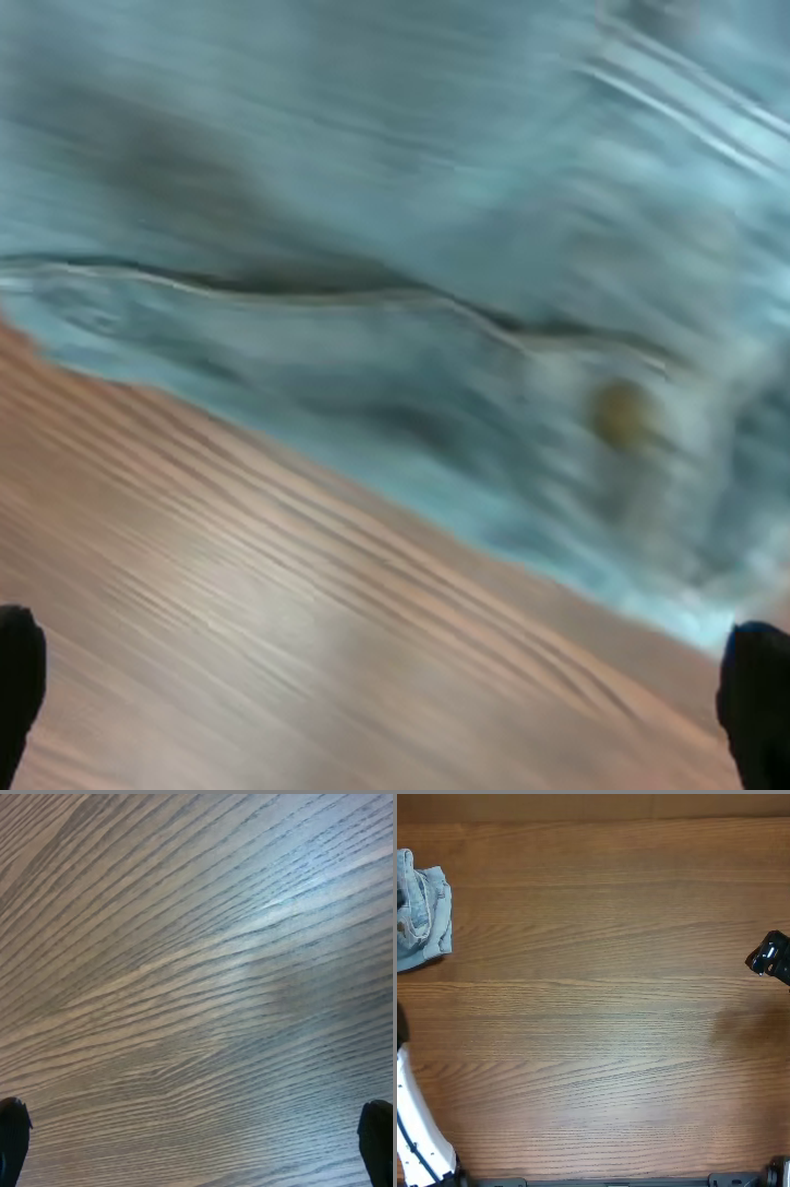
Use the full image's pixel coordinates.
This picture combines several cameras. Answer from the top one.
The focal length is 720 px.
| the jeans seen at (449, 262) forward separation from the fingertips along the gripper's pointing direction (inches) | 5.3 |
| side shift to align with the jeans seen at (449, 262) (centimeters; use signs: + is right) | 1.9 |
